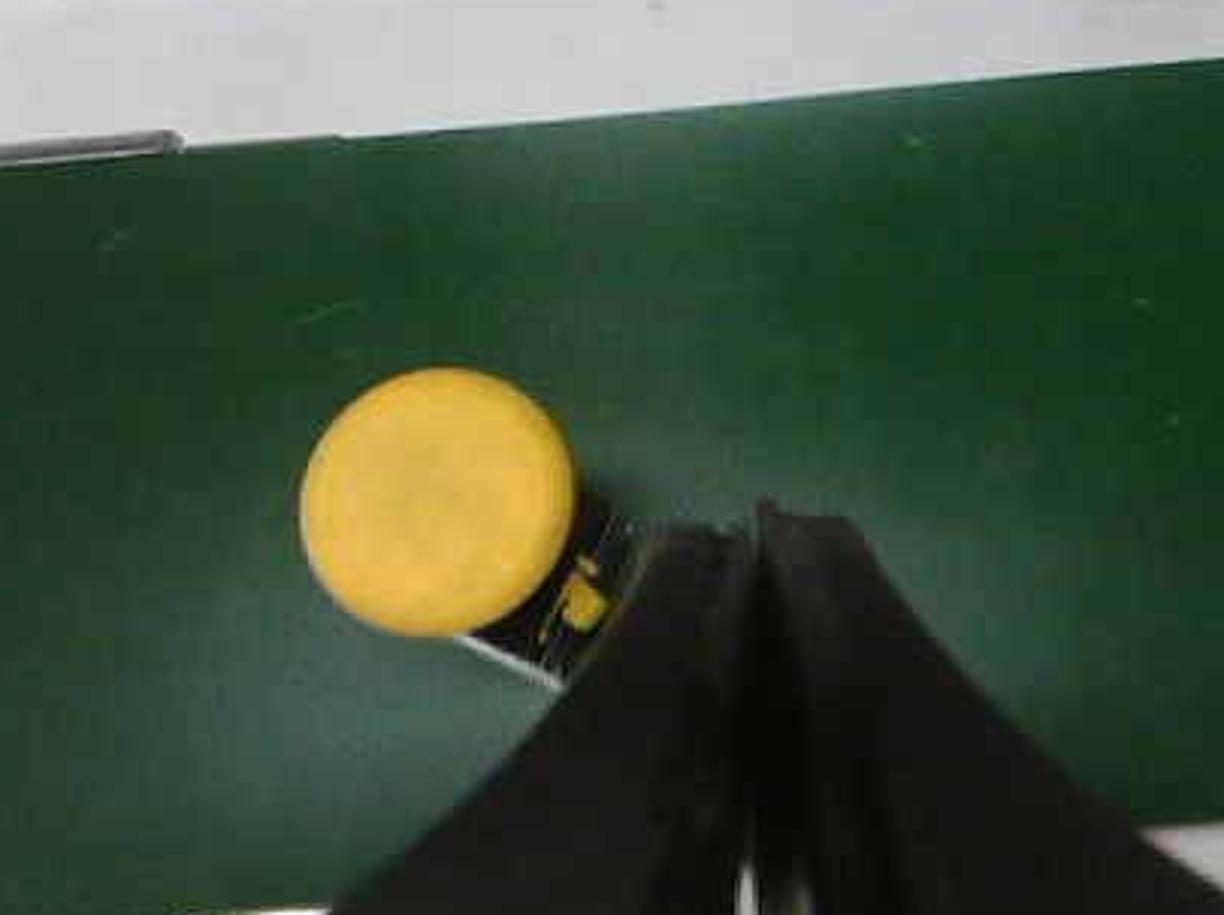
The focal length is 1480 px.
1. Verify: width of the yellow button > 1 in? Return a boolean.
true
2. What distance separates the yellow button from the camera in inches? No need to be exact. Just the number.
9
